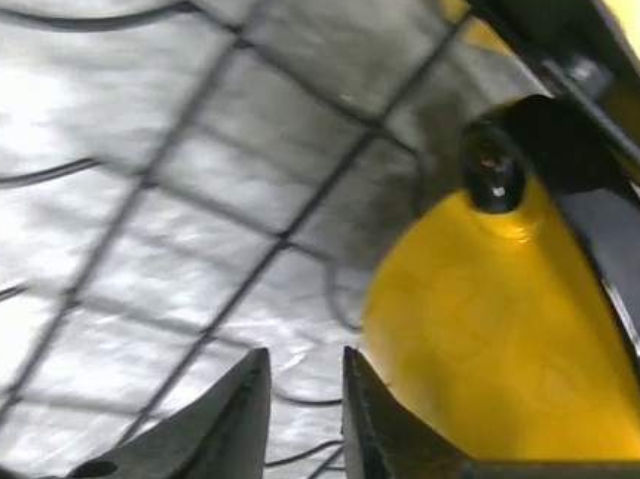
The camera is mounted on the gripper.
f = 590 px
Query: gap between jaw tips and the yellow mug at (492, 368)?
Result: 4.8 centimetres
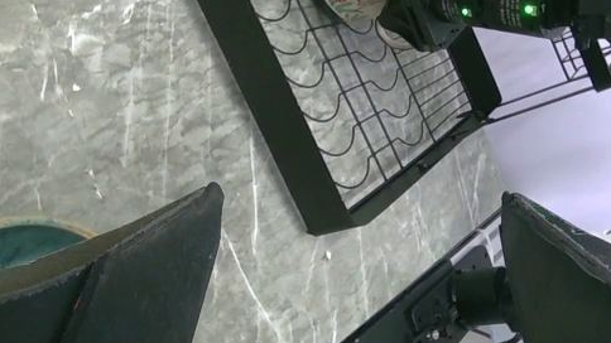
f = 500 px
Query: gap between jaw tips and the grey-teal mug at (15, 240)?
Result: 16.7 centimetres
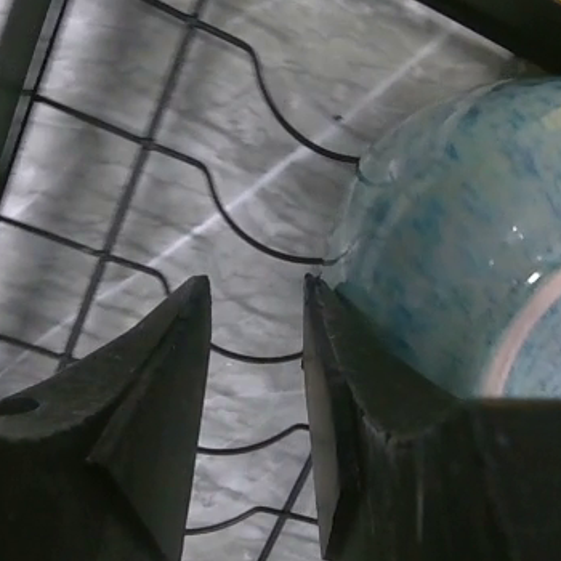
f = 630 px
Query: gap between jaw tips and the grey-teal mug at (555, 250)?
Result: 6.9 centimetres
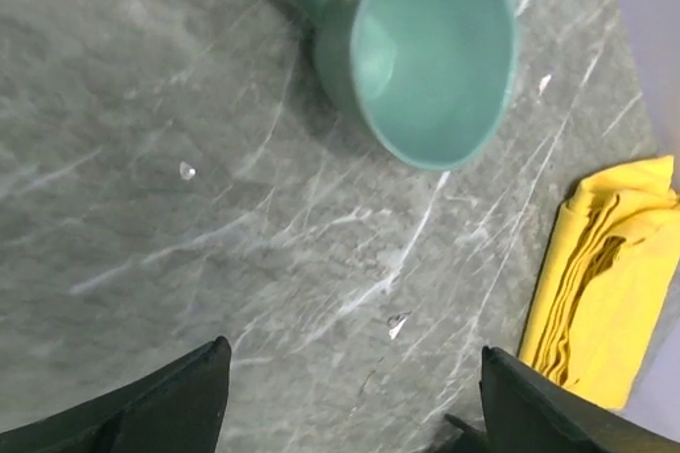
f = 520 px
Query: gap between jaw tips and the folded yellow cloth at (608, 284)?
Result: 39.1 centimetres
